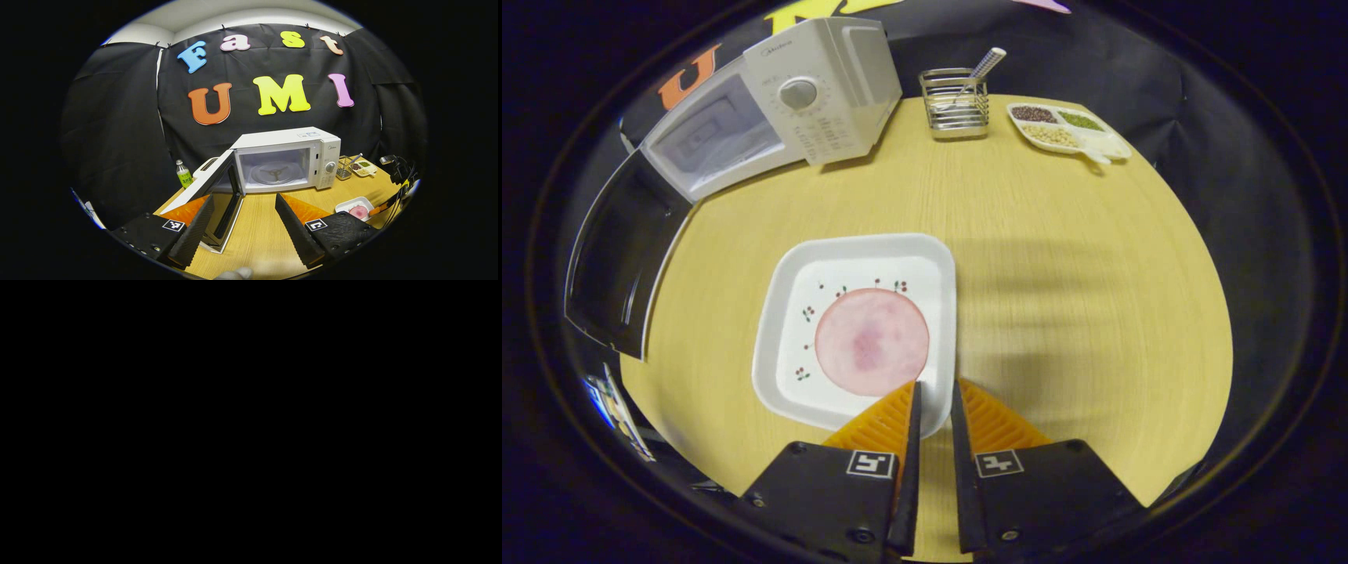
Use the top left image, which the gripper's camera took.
(1) Estimate the camera's range to the white microwave near column 288, row 155. Answer in a sentence.
Solution: Seen from the camera, the white microwave near column 288, row 155 lies at a depth of 60.6 cm.
(2) Find the distance between the green-labelled bottle near column 183, row 177 and the camera. Answer in a sentence.
Solution: The z-distance from the camera to the green-labelled bottle near column 183, row 177 is 47.0 cm.
(3) Guess how far the point at column 288, row 159 is from the lens. Answer in a sentence.
Solution: The depth at the point at column 288, row 159 is 60.9 cm.
(4) From the white microwave near column 288, row 155, how far is the point at column 288, row 159? Answer in a sentence.
Solution: The distance separating the white microwave near column 288, row 155 and the point at column 288, row 159 is roughly 2.6 cm.
